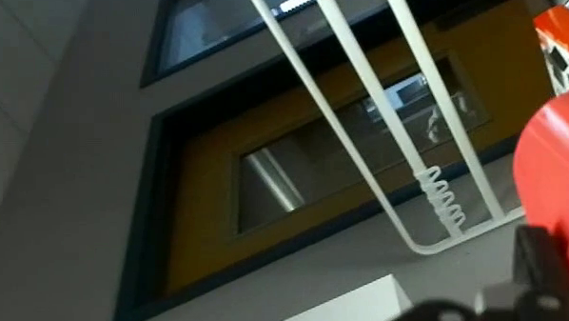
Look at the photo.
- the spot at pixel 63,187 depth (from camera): 287.0 centimeters.
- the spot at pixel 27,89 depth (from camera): 334.7 centimeters.
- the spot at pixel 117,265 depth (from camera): 242.5 centimeters.
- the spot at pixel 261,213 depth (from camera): 270.5 centimeters.
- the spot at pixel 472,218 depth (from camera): 207.1 centimeters.
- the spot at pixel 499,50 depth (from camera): 283.2 centimeters.
